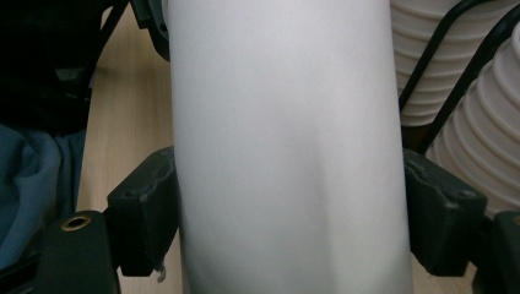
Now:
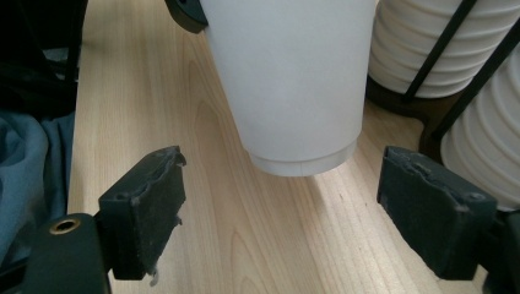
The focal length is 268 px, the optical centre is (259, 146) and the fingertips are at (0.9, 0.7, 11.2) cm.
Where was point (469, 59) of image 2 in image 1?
[436, 95]
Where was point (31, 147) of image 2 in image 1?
[46, 161]
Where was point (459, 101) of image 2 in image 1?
[433, 124]
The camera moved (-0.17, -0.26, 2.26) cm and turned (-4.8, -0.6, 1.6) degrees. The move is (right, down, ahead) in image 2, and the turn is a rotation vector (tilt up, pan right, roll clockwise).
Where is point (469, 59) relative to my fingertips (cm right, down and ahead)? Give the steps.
In image 1: (436, 95)
Lens distortion: small
Without the rotation = (436, 95) rotated by (4.8, 0.6, -1.6) degrees = (442, 66)
Shift in x = 442 - 469 = -27 px
Pixels from centre = 442 - 259 = 183 px
Depth = (focal length * move right - pixels from centre * move ahead) / shift = (268 * (-0.17) - 183 * 2.26) / (-27) = (-45.56 - 413.58) / (-27) = -459.14 / (-27) = 17.0 cm
Right of the camera ≈ 13.5 cm
Down from the camera ≈ -5.6 cm
Offset = (right, down, depth) - fingertips = (13.5, -5.6, 17.0) - (0.9, 0.7, 11.2) = (12.6, -6.3, 5.8) cm
Would closing now pinch that exact spot? no
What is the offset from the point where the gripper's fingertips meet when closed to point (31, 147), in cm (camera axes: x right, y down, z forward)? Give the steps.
In image 1: (46, 161)
Lens distortion: small
Without the rotation = (46, 161) rotated by (4.8, 0.6, -1.6) degrees = (51, 144)
Shift in x = 51 - 31 = 20 px
Pixels from centre = 51 - 259 = -208 px
Depth = (focal length * move right - pixels from centre * move ahead) / shift = (268 * (-0.17) - (-208) * 2.26) / 20 = (-45.56 - (-470.08)) / 20 = 424.52 / 20 = 21.2 cm
Right of the camera ≈ -18.3 cm
Down from the camera ≈ 0.1 cm
Offset = (right, down, depth) - fingertips = (-18.3, 0.1, 21.2) - (0.9, 0.7, 11.2) = (-19.2, -0.6, 10.0) cm
Would closing now pinch that exact spot? no
